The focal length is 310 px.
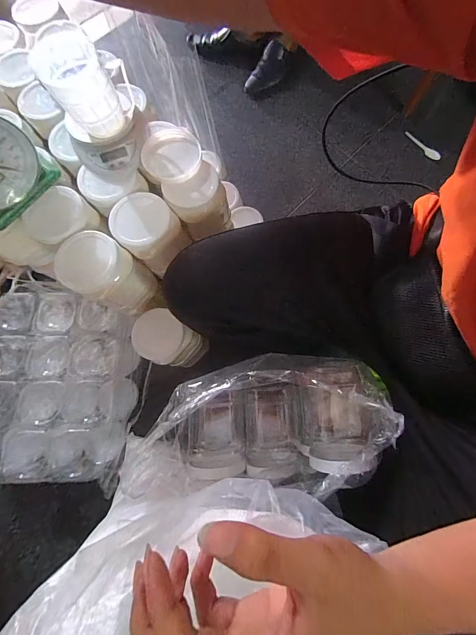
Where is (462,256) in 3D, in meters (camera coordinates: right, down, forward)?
(0.195, -0.054, 0.243)

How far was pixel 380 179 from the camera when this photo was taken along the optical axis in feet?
3.060

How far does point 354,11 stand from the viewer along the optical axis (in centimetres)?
15.9

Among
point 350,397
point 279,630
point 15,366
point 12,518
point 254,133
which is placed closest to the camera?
point 279,630

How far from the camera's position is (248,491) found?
332 mm

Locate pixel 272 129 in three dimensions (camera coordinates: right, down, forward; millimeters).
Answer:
(121, -638, 955)

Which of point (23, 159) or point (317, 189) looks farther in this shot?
point (317, 189)

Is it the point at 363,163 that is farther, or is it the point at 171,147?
the point at 363,163

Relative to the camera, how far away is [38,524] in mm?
849

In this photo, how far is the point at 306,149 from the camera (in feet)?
3.035

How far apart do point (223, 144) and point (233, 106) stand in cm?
16.2

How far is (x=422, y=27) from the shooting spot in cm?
14.2

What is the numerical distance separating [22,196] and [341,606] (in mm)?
593

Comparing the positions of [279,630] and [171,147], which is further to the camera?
[171,147]

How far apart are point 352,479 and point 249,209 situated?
604 mm

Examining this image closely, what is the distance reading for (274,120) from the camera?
95.3 centimetres

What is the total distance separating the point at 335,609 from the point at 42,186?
59.8 centimetres

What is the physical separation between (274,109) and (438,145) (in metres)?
0.547

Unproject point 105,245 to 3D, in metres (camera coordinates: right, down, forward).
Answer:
(-0.196, -0.117, 0.484)

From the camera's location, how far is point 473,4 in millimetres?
123

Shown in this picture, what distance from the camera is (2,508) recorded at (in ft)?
2.867

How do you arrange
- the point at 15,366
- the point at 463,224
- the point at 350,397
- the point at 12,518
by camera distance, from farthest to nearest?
1. the point at 12,518
2. the point at 15,366
3. the point at 350,397
4. the point at 463,224
